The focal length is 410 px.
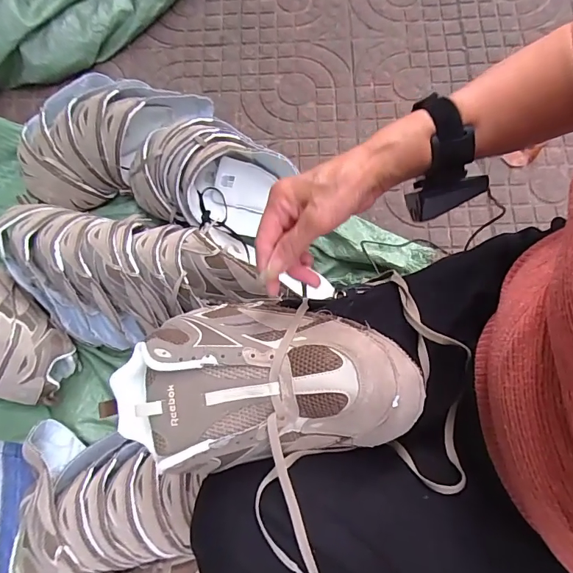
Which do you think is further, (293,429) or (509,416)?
(293,429)

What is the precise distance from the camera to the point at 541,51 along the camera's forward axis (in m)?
0.312

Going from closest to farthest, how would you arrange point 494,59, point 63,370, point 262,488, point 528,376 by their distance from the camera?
point 528,376
point 262,488
point 63,370
point 494,59

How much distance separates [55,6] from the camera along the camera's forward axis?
77.8cm

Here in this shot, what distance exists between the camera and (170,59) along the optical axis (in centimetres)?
88.9

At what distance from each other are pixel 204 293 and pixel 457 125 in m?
0.450

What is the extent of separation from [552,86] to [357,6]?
78.5 centimetres

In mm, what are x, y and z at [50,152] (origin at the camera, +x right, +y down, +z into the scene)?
(-393, -223, 687)

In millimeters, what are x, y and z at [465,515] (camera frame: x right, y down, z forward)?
(147, 188, 339)

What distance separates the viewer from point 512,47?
0.902m

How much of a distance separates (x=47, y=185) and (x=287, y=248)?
22.45 inches

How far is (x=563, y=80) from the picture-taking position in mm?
307

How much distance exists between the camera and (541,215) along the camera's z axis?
800 millimetres

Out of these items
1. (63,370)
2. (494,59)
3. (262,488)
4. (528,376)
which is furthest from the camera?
(494,59)

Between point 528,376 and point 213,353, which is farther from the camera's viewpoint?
point 213,353

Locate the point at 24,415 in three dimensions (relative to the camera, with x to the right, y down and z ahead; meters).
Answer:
(-0.438, 0.215, 0.690)

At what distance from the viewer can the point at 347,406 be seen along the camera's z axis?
33.5 cm

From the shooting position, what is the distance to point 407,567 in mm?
321

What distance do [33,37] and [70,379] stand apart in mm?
647

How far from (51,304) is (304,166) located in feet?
1.738

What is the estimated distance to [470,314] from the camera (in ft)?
1.211

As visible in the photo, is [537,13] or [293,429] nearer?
[293,429]

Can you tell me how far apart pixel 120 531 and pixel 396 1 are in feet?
3.780
